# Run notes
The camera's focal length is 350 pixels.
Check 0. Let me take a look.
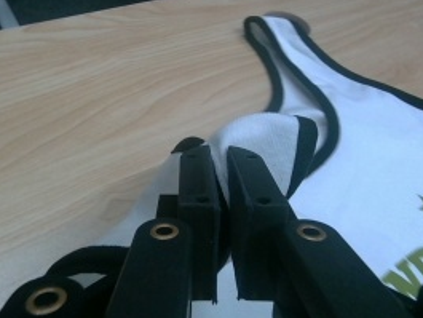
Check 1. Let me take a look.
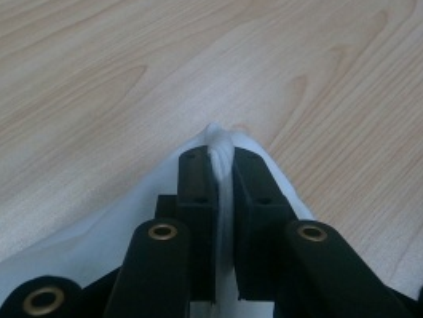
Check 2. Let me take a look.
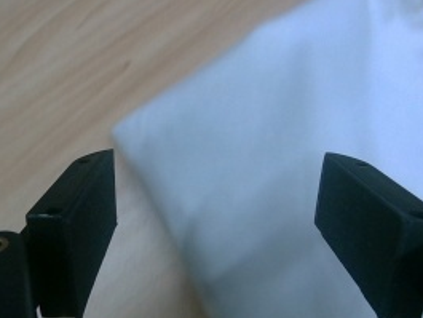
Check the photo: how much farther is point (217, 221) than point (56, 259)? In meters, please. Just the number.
0.082

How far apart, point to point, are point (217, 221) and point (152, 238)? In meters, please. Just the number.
0.031

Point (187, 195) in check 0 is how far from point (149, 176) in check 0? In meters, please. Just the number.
0.131

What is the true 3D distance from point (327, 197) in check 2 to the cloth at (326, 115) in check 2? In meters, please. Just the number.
0.083

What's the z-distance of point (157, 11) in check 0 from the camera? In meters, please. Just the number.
0.324

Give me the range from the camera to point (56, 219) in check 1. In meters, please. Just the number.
0.154

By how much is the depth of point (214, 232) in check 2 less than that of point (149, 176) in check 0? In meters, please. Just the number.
0.060

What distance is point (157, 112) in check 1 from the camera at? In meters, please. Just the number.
0.182

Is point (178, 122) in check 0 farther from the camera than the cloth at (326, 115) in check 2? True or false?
true

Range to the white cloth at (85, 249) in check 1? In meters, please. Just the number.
0.127

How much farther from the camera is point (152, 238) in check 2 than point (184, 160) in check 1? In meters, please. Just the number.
0.057

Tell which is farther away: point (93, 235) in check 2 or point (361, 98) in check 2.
point (361, 98) in check 2

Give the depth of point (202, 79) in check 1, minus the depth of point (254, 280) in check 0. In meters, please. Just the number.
0.116

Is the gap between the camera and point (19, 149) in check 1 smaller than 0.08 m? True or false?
false

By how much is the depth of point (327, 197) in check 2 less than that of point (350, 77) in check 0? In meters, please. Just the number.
0.201

